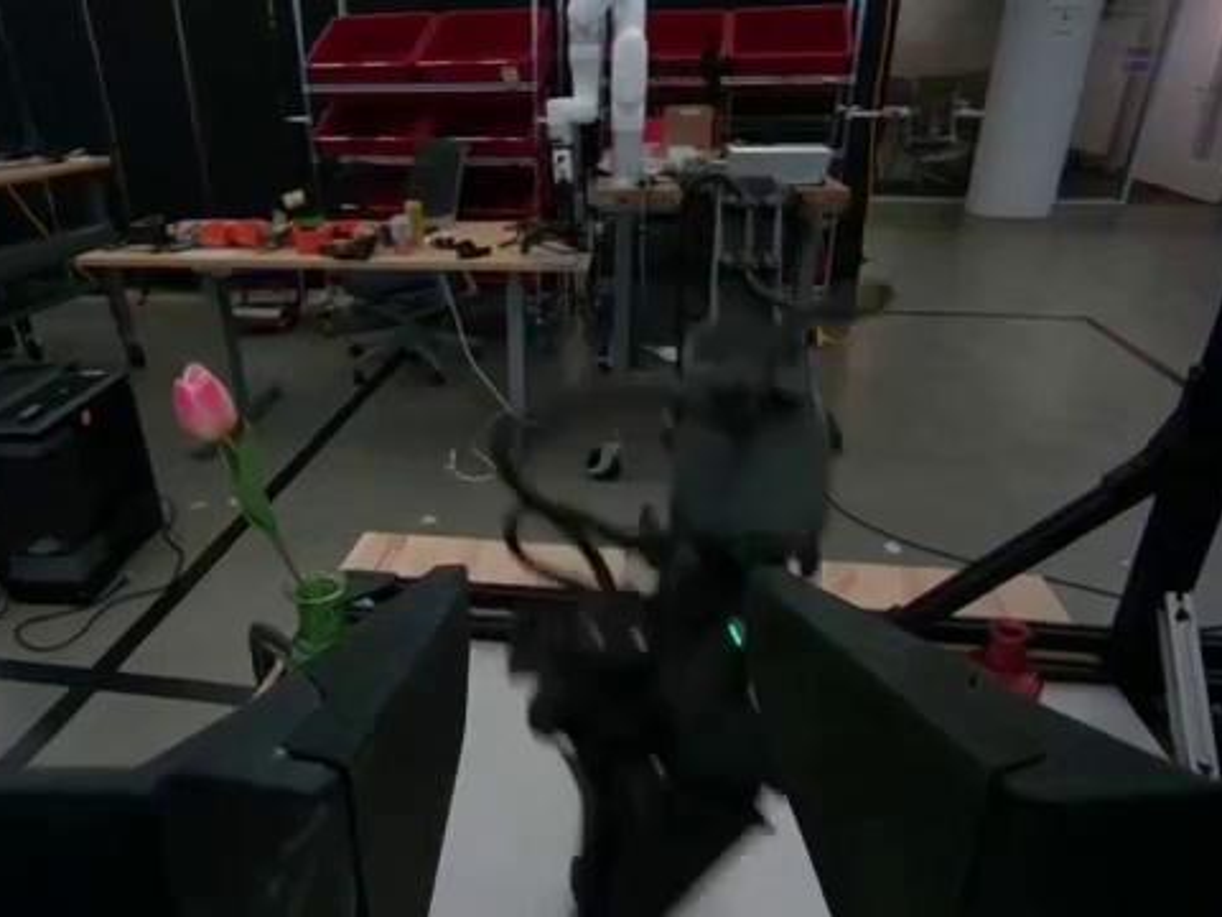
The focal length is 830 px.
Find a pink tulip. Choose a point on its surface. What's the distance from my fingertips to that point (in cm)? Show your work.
Where the fingertips would meet: at (619, 610), depth: about 11.0 cm
Pink tulip: at (207, 411), depth: about 52.5 cm
Forward = object depth - fingertip depth = 52.5 - 11.0 = 41.5 cm
Right of the fingertips: about -22.4 cm
Down from the fingertips: about -5.4 cm
Straight-line distance = sqrt(forward^2 + right^2 + down^2) = sqrt(41.5^2 + (-22.4)^2 + (-5.4)^2) = 47.5 cm
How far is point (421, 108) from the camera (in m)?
4.081
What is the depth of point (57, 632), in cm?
222.7
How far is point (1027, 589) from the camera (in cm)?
84.2
